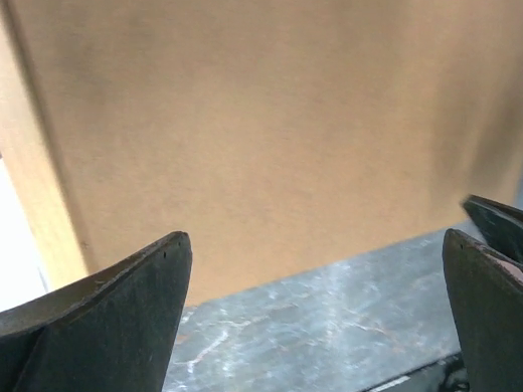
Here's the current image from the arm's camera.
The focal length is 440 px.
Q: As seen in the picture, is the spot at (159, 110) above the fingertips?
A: yes
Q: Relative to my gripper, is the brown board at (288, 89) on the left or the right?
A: left
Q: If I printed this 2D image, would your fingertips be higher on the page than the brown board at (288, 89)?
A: no
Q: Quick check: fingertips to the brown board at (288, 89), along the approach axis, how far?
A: 0.095 metres
